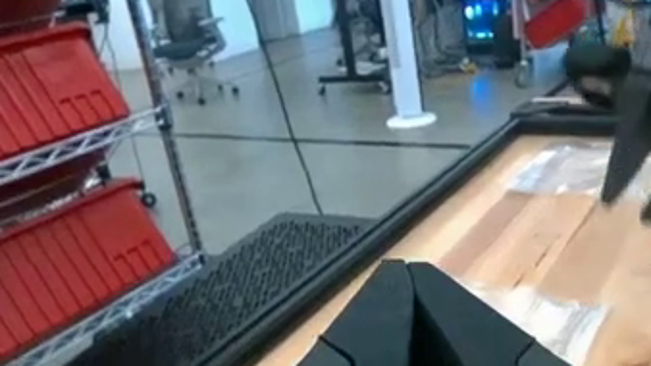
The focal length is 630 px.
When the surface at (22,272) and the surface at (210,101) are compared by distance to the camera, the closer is the surface at (22,272).
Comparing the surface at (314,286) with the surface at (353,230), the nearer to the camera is the surface at (314,286).
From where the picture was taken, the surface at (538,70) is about 384.2 cm away.
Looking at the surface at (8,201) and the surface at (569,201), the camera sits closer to the surface at (569,201).
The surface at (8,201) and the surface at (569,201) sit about 100.7 cm from each other.
